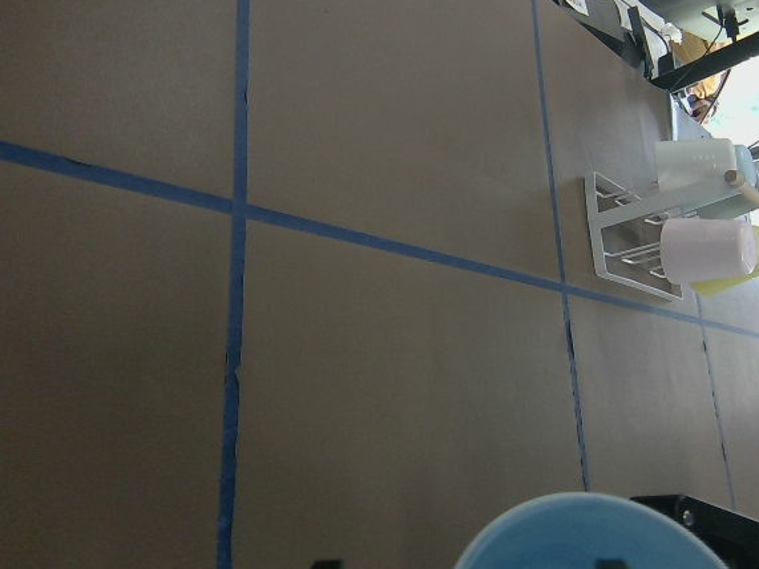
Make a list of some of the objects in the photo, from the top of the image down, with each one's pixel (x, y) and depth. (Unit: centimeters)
1. white cup: [679, 162]; 70.6 cm
2. white cup: [693, 250]; 67.2 cm

